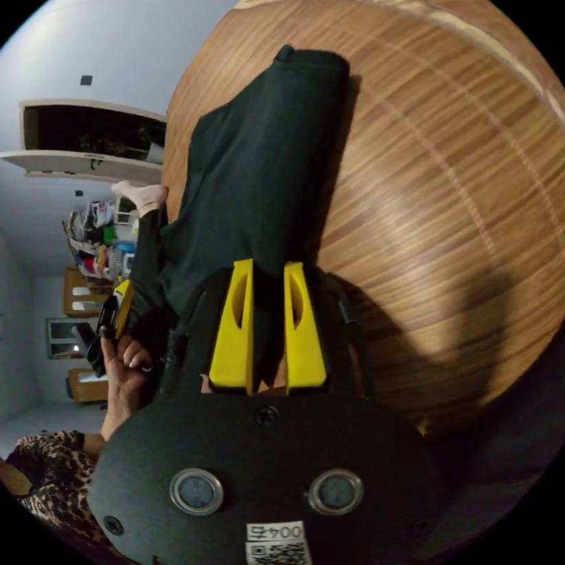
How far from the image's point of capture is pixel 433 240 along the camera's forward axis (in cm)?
12.9

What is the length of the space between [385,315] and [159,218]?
738 mm

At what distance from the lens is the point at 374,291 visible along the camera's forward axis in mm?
171

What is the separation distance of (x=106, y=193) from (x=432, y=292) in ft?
12.162

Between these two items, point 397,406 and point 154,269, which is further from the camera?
point 154,269

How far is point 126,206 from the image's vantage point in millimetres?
2261

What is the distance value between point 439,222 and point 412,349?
11.2 cm

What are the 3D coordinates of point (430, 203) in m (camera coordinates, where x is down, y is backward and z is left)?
(-0.064, -0.126, -0.126)

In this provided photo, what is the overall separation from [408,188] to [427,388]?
181 mm

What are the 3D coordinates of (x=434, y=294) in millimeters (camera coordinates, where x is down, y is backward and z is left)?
(12, -132, -127)

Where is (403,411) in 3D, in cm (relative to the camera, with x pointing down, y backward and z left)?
(13.1, -14.9, -12.3)

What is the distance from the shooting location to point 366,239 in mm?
171

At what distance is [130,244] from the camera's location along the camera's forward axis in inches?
95.28

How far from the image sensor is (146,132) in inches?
88.18

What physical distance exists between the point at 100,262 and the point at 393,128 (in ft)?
11.547

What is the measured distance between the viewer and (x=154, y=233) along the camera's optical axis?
0.554m

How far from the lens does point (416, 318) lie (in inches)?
5.67

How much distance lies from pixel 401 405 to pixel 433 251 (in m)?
0.148

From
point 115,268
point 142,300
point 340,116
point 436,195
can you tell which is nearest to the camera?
point 436,195

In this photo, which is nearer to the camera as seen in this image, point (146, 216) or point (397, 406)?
point (397, 406)

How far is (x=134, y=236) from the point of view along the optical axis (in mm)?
2407

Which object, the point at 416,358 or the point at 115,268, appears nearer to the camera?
the point at 416,358

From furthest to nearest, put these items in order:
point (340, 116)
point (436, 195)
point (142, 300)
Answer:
point (142, 300) → point (340, 116) → point (436, 195)
